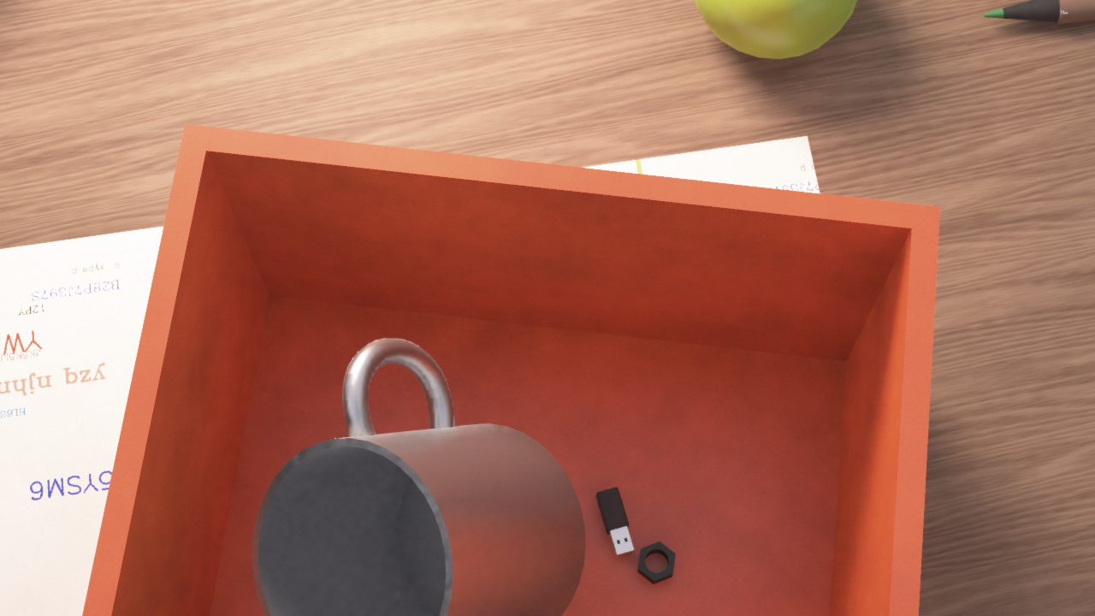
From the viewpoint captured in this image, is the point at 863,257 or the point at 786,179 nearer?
the point at 863,257

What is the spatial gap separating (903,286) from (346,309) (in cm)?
28.8

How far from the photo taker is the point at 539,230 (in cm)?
75.0

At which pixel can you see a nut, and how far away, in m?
(659, 550), 0.821 m

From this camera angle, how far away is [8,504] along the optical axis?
33.07 inches

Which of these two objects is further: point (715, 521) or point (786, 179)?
point (786, 179)

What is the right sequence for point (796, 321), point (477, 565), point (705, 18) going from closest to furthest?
point (477, 565), point (796, 321), point (705, 18)

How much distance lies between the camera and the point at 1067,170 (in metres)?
0.895

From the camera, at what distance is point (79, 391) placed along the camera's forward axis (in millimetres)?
858

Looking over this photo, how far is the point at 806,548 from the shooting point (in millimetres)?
828

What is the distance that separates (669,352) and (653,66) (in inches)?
6.09

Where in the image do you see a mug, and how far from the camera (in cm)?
[387,531], 74.9 cm

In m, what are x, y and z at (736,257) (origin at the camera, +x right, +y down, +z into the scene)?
(0.079, -0.021, 0.751)

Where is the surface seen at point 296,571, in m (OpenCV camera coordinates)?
(-0.097, 0.102, 0.696)

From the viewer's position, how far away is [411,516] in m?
0.752

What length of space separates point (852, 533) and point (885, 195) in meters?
0.197

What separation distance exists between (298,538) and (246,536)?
14.0 centimetres

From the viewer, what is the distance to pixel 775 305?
2.624ft

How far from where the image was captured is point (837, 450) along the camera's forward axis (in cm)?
84.4
